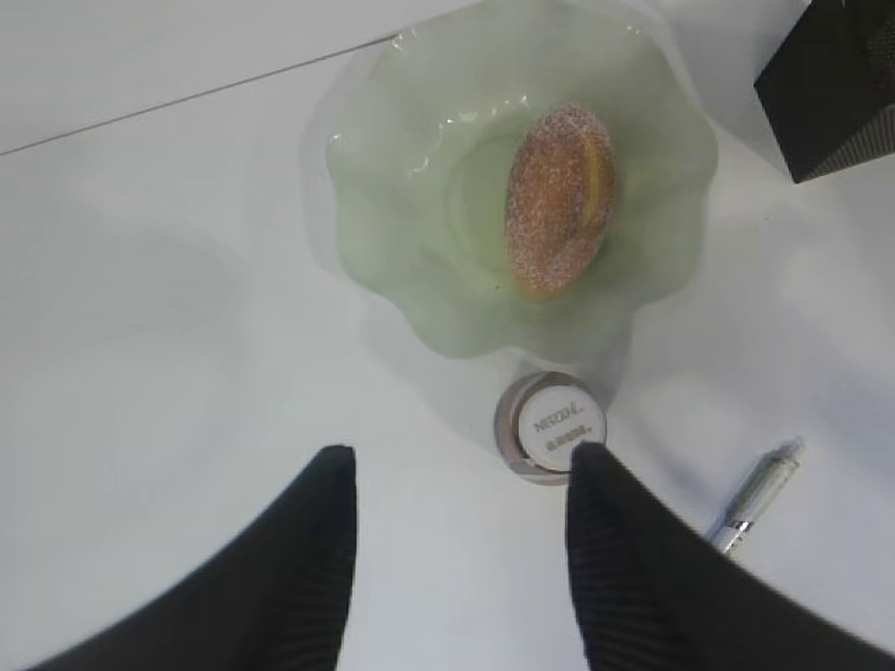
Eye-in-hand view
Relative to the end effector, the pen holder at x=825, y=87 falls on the right.
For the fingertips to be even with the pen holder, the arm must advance 284 mm.
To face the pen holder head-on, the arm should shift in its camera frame up.
